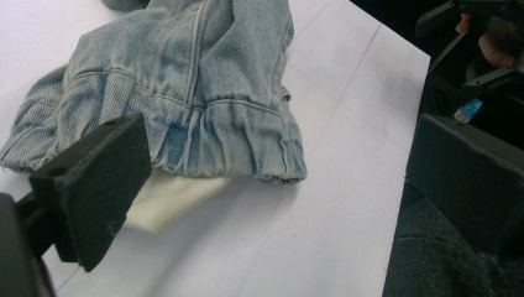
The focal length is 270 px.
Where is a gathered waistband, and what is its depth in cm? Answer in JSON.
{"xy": [229, 142], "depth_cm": 15.8}
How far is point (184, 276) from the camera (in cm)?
17.8
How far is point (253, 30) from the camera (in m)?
0.180
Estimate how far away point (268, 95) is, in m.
0.172
